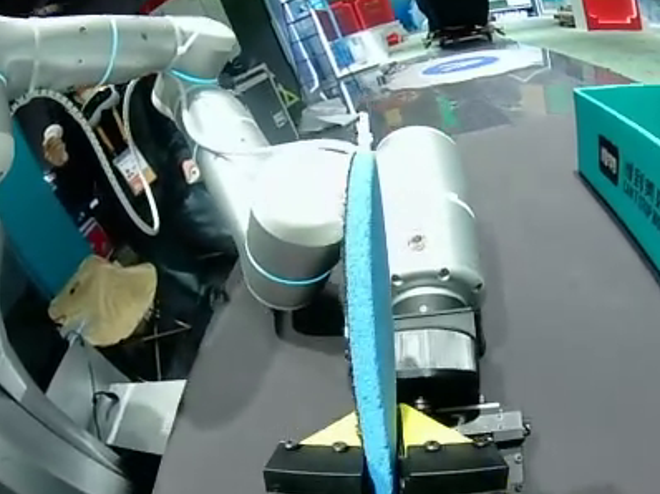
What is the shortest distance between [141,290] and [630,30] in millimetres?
8506

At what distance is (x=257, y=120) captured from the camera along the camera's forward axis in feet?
7.639

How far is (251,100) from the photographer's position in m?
2.275

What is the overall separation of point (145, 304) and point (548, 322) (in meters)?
2.049

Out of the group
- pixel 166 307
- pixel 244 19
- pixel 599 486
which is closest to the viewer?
pixel 599 486

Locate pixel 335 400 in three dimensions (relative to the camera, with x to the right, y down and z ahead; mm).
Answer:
(2, 154, 333)

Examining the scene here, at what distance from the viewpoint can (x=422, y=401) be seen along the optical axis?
0.605 feet

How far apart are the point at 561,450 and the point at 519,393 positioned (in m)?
0.066

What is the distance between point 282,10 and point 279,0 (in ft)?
0.773

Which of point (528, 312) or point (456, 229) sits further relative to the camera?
point (528, 312)

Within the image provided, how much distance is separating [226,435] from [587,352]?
390mm

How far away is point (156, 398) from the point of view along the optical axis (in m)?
0.787

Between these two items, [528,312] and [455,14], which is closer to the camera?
[528,312]

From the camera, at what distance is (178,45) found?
408 mm

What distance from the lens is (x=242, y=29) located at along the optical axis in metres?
4.508

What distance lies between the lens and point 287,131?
8.504 feet

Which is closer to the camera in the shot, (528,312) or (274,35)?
(528,312)

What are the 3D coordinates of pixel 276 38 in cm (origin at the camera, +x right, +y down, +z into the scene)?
(-100.5, -342.6, 505.2)

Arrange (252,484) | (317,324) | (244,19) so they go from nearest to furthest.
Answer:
1. (252,484)
2. (317,324)
3. (244,19)

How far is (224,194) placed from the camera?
401mm

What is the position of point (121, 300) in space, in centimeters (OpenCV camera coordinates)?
(-131.7, 29.6, 191.2)

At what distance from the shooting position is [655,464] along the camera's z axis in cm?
13.8

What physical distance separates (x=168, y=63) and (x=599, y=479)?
2.211ft
